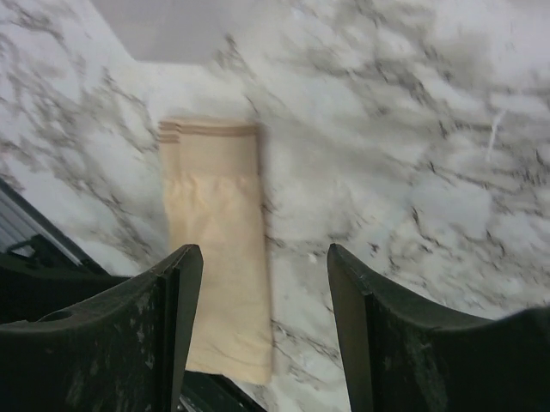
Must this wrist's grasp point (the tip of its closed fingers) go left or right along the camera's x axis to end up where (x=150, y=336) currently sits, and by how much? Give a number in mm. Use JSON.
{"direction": "left", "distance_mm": 28}

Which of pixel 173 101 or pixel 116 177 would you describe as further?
pixel 116 177

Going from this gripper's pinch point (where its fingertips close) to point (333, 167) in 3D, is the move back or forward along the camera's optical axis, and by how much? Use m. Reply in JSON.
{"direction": "forward", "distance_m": 0.066}

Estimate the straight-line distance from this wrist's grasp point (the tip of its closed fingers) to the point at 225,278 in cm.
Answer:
13.3

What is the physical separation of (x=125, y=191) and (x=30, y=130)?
163mm

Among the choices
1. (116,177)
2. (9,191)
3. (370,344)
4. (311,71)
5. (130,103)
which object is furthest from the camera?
(9,191)

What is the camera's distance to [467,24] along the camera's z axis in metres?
0.160

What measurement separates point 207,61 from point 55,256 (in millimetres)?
347

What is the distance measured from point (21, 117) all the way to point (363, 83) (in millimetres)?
395

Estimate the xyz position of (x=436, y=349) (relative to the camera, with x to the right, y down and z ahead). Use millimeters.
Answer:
(22, 20, 47)

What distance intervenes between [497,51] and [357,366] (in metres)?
0.157

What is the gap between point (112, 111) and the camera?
30.3 centimetres

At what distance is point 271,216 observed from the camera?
0.250 metres

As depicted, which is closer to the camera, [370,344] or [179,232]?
[370,344]

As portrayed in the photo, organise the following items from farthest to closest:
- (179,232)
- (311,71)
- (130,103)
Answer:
(130,103) > (179,232) > (311,71)

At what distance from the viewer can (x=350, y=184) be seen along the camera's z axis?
21.2 centimetres

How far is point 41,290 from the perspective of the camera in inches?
9.66

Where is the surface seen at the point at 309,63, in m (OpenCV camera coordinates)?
(0.019, -0.088, 0.202)

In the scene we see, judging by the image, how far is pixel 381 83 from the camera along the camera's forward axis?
186mm

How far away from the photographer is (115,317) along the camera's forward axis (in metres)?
0.072

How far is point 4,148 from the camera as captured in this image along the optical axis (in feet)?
1.394

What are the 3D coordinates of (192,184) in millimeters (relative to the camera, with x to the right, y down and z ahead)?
(-60, -17, 240)

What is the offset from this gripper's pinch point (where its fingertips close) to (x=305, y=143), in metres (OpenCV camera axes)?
(0.024, -0.062, 0.070)

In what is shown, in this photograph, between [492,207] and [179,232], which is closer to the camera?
[492,207]

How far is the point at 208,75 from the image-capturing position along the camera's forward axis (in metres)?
0.240

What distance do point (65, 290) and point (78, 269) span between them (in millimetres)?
192

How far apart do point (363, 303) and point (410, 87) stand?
139 millimetres
